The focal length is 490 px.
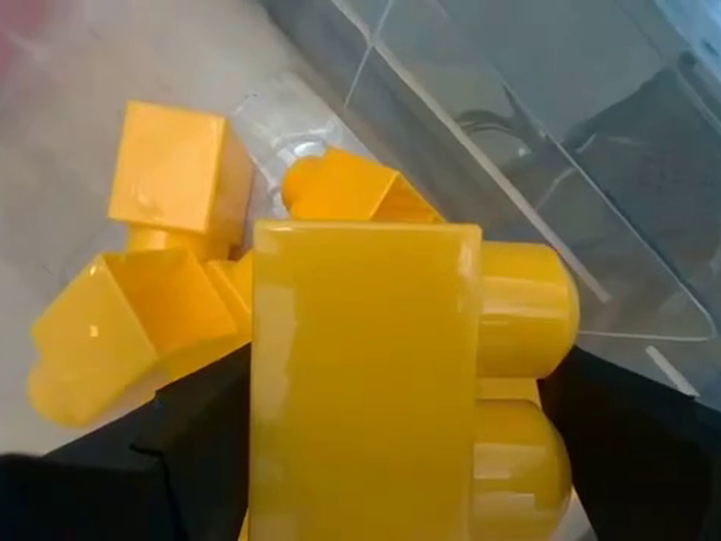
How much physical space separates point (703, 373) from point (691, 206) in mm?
81

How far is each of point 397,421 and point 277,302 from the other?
0.026 metres

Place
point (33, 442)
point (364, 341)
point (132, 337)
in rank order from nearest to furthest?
point (364, 341) → point (132, 337) → point (33, 442)

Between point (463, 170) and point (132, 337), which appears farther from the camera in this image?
point (463, 170)

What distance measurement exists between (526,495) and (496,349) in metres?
0.025

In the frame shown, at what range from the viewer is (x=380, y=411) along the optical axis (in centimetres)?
7.4

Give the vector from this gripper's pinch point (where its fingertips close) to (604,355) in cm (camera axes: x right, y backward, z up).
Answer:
(10.4, -11.8, -2.1)

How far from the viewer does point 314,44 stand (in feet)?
0.709

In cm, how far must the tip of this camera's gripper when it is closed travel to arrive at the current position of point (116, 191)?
10.5

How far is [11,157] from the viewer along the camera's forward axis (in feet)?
0.682

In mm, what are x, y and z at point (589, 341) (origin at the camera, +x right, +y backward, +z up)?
(108, -227, -34)

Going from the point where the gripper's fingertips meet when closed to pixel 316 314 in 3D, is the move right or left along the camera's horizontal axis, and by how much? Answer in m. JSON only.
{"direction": "left", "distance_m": 0.019}

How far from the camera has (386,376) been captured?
0.074m

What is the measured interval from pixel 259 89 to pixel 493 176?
0.112 meters

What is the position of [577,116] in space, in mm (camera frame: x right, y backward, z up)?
(102, -225, 72)

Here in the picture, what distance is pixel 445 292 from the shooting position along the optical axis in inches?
2.93

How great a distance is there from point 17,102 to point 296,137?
120 mm

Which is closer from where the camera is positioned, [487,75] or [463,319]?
[463,319]

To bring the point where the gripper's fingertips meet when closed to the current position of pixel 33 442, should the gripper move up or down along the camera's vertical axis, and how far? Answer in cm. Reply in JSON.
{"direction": "down", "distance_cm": 5.5}

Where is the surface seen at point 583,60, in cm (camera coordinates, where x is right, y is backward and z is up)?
(10.5, -22.5, 9.8)

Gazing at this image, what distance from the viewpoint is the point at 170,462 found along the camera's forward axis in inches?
2.34

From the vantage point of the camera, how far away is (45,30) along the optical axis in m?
0.209

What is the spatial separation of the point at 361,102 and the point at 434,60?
0.129ft

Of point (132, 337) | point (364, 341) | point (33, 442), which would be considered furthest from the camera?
point (33, 442)

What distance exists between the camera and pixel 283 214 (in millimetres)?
214

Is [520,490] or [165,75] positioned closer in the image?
[520,490]

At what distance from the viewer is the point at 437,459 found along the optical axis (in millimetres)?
74
